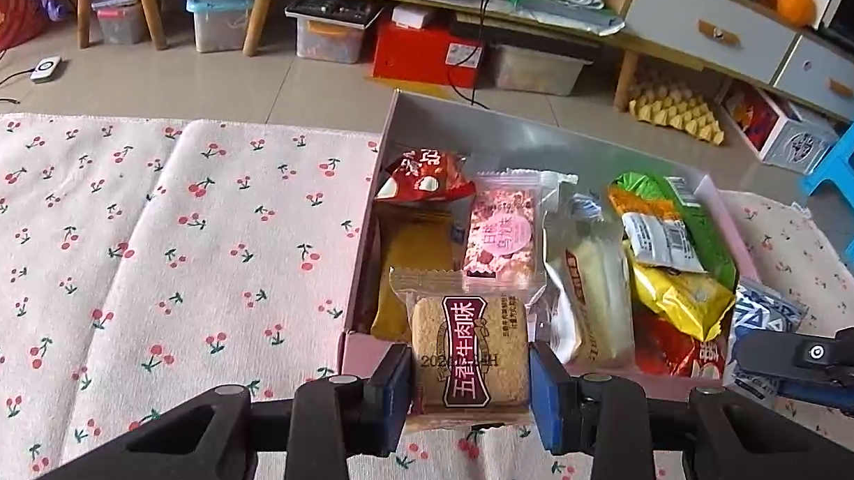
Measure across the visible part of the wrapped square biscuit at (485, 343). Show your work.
Physical size ≈ 3.4 cm
Endpoints: (411, 345), (528, 343)
Size in the image = sqrt((528 - 411)^2 + (345 - 343)^2) = 117 px
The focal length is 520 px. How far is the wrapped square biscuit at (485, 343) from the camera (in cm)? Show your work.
Depth = focal length * physical size / size in the image = 520 * 3.4 / 117 = 15.1 cm
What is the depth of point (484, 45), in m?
1.051
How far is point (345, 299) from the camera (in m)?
0.268
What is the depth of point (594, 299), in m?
0.257
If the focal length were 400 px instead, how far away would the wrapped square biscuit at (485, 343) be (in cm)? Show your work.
Depth = focal length * physical size / size in the image = 400 * 3.4 / 117 = 11.6 cm
